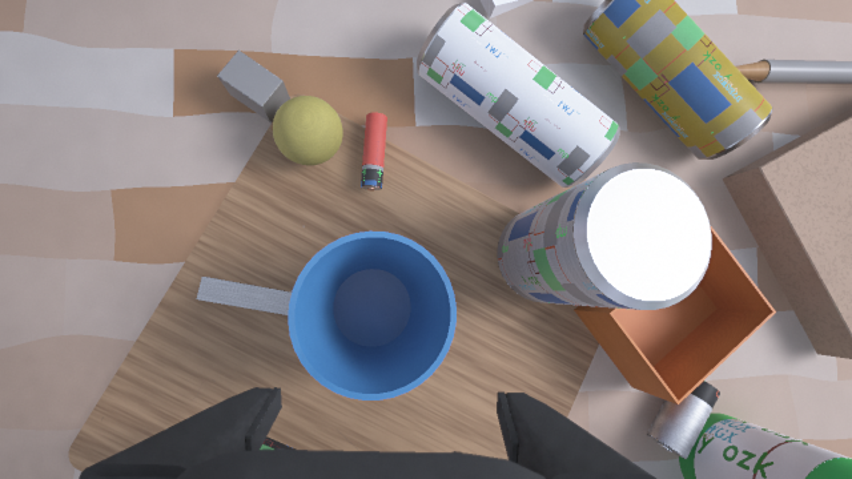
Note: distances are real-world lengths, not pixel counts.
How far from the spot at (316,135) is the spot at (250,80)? around 57 millimeters
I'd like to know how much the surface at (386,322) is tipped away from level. around 0 degrees
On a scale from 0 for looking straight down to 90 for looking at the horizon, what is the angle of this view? around 10 degrees
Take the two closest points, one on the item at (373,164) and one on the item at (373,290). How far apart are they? around 47 millimeters
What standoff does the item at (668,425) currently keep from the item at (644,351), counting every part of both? around 10 millimeters
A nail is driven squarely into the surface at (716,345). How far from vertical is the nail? around 90 degrees
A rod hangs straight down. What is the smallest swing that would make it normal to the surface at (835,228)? around 0 degrees
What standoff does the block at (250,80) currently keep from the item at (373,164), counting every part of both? around 53 millimeters
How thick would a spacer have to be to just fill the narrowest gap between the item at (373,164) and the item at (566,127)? around 35 millimeters
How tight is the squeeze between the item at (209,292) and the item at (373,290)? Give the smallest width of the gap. around 16 millimeters
